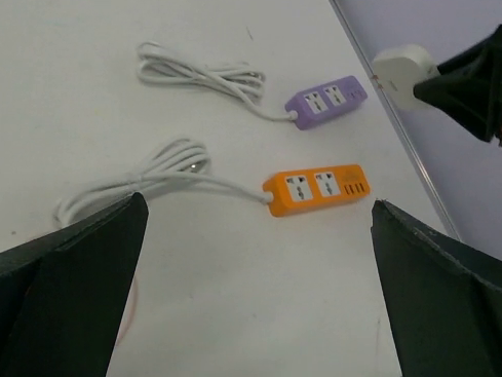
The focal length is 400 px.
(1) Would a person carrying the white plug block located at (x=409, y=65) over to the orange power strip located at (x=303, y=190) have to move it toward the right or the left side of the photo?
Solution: left
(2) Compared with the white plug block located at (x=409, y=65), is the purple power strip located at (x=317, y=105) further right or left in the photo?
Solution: left
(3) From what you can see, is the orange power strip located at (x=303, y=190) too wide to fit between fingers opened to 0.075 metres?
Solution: no
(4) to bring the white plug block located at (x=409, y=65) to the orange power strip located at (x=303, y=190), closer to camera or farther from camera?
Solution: farther
